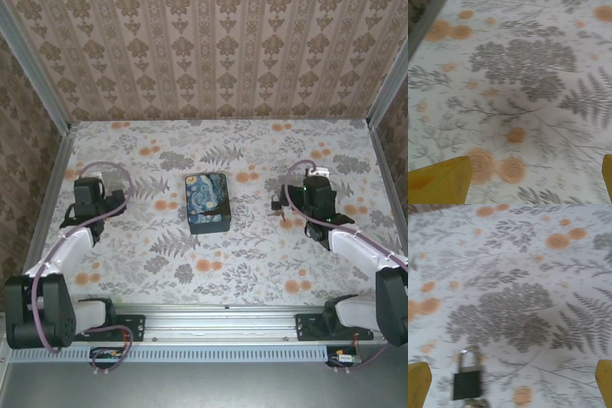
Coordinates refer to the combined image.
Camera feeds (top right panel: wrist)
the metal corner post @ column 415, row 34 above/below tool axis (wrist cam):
56 mm up.
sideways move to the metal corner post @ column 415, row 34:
191 mm left.
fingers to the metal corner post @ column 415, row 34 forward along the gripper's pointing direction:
212 mm.
